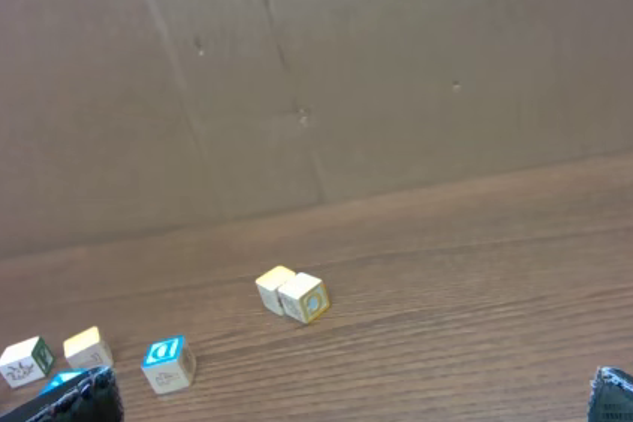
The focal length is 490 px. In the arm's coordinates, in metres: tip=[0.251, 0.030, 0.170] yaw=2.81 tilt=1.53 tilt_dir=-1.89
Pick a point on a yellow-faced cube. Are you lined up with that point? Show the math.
Yellow-faced cube: pixel (304, 298)
Going straight down, the gripper lands: below the picture
Offset right in the picture ≈ -0.083 m
Offset up in the picture ≈ 0.269 m
Picture right, in the arm's axes = (cos(yaw), sin(yaw)) = (cos(2.81), sin(2.81)) = (-0.946, 0.326)
Picture up, in the arm's axes = (-sin(yaw), cos(yaw)) = (-0.326, -0.946)
Move = offset right · picture right + offset up · picture up = -0.083 · (-0.946, 0.326) + 0.269 · (-0.326, -0.946) = (-0.009, -0.282) m
Goal = tip + move = (0.251, 0.030) + (-0.009, -0.282) = (0.242, -0.252) m
Length of the move = √((-0.009)² + (-0.282)²) = 0.282 m
Lined up (within 0.02 m)? 0.282 ≥ 0.02, so no
